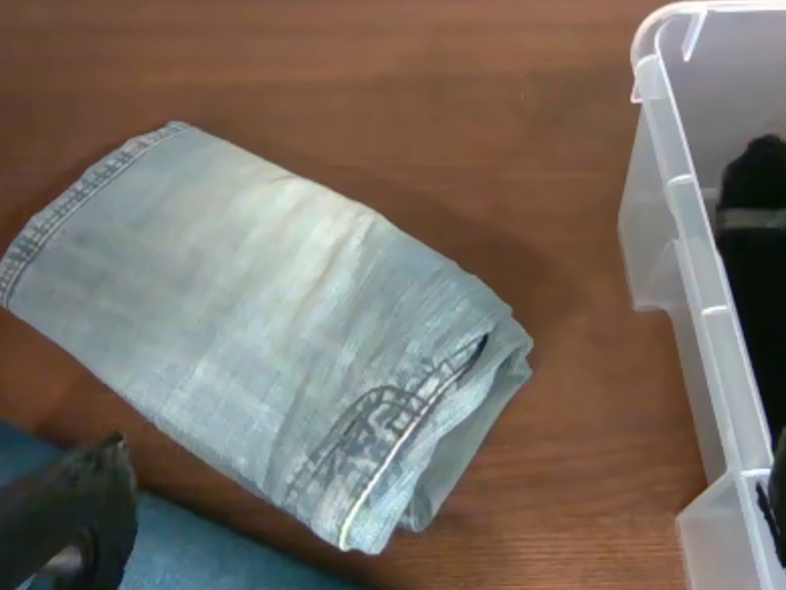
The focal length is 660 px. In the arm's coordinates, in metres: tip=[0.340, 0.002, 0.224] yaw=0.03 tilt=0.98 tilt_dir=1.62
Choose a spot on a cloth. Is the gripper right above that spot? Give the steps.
Cloth: pixel (306, 344)
Going straight down, the gripper lands at: (468, 561)
Error right in the image ≈ -0.076 m
Error up in the image ≈ 0.089 m
Image right, in the arm's axes = (cos(yaw), sin(yaw)) = (cos(0.03), sin(0.03)) = (1.000, 0.030)
Image up, in the arm's axes = (-sin(yaw), cos(yaw)) = (-0.030, 1.000)
Move = error right · image right + error up · image up = -0.076 · (1.000, 0.030) + 0.089 · (-0.030, 1.000) = (-0.079, 0.087) m
New position = tip + move = (0.340, 0.002) + (-0.079, 0.087) = (0.261, 0.089) m
Length of the move = √((-0.079)² + 0.087²) = 0.118 m
Lined up (within 0.02 m)? 0.118 ≥ 0.02, so no
